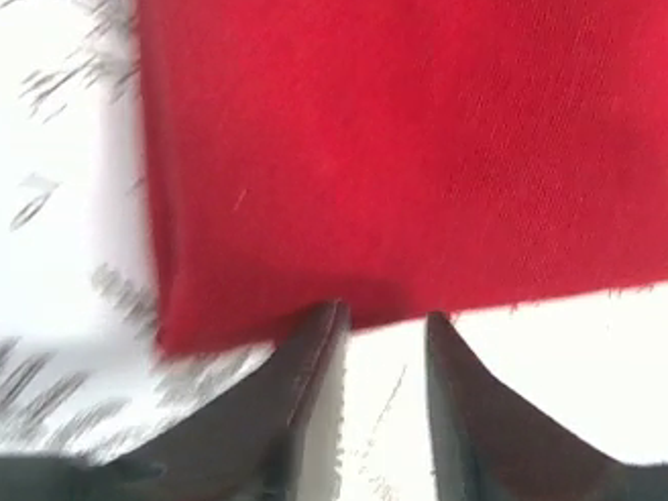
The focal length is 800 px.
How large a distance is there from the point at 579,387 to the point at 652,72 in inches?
3.19

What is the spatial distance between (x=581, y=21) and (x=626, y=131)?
0.090ft

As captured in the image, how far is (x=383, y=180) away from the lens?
0.154 meters

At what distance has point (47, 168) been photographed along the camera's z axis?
0.134 metres

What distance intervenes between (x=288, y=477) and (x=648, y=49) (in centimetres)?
12.3

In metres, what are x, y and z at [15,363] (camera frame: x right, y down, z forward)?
(-0.056, 0.020, 0.146)

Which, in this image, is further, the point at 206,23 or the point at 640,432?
the point at 640,432

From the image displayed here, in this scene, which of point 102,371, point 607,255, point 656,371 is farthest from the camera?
point 656,371

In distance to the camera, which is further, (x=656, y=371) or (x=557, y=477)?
(x=656, y=371)

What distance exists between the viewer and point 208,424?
91 mm

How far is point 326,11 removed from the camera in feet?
0.450

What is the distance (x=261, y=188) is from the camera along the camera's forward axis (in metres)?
0.146

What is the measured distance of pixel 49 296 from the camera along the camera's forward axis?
0.470 feet

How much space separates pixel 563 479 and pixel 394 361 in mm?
104

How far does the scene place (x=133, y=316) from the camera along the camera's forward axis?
150 millimetres

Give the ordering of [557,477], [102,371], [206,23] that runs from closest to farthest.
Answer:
1. [557,477]
2. [206,23]
3. [102,371]

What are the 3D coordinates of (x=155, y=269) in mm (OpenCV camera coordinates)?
(-32, 3, 148)

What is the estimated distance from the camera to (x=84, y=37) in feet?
0.421

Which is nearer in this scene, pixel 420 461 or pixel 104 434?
pixel 104 434

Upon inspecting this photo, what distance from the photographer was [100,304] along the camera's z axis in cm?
14.7

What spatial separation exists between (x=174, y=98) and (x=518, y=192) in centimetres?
7.3

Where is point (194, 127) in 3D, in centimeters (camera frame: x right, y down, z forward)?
(-2.4, -2.1, 13.8)

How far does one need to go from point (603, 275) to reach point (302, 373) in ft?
0.335
